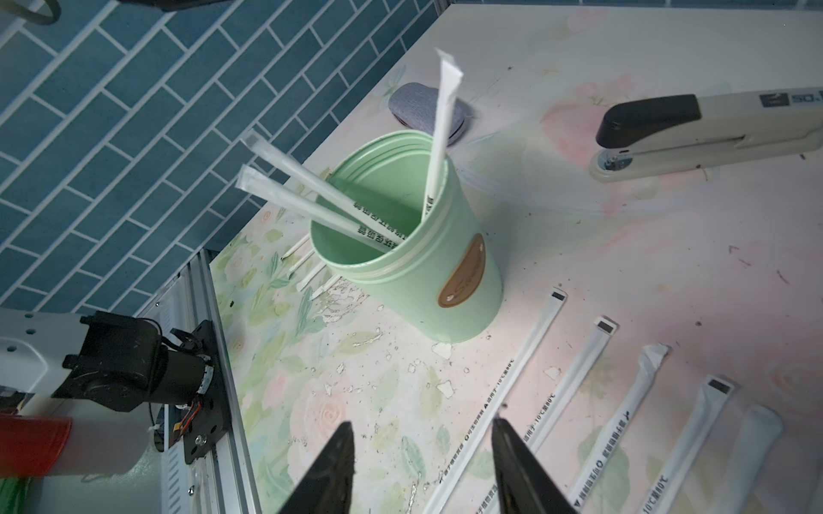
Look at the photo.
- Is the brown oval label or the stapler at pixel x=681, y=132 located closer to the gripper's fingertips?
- the brown oval label
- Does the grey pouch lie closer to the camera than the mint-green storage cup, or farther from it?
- farther
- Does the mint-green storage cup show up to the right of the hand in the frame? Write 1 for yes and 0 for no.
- 1
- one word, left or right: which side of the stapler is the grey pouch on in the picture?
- left
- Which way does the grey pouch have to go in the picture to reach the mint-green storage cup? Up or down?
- down
